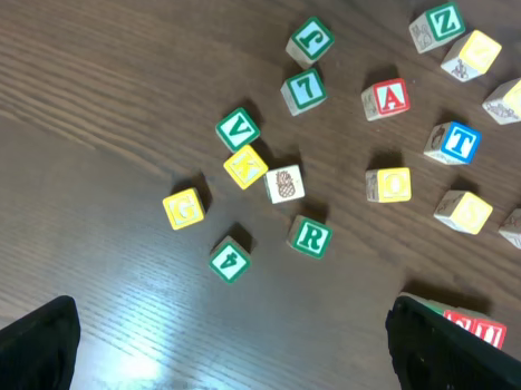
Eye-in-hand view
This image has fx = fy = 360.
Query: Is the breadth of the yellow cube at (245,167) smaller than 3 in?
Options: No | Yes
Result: Yes
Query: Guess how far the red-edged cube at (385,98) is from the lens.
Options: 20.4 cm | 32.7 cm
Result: 32.7 cm
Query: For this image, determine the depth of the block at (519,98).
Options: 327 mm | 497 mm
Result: 327 mm
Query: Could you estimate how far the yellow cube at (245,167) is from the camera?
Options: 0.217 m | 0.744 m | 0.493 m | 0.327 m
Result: 0.327 m
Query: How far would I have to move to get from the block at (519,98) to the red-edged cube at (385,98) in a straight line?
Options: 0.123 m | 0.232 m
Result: 0.123 m
